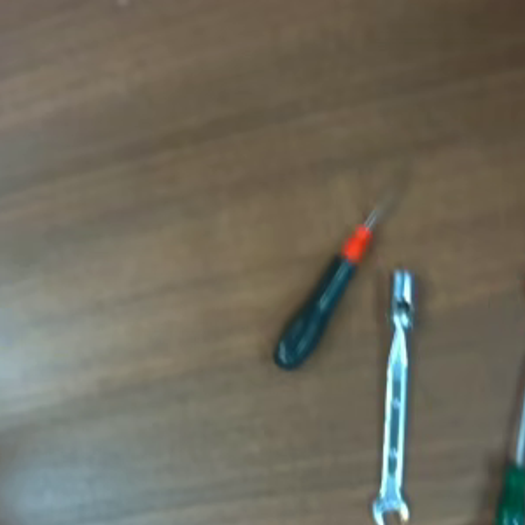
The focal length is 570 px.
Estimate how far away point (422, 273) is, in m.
0.35
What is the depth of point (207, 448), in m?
0.35
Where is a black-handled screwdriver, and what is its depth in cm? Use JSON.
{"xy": [315, 307], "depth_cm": 33.9}
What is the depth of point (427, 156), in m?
0.36
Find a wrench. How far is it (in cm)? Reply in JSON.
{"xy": [394, 401], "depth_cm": 33.7}
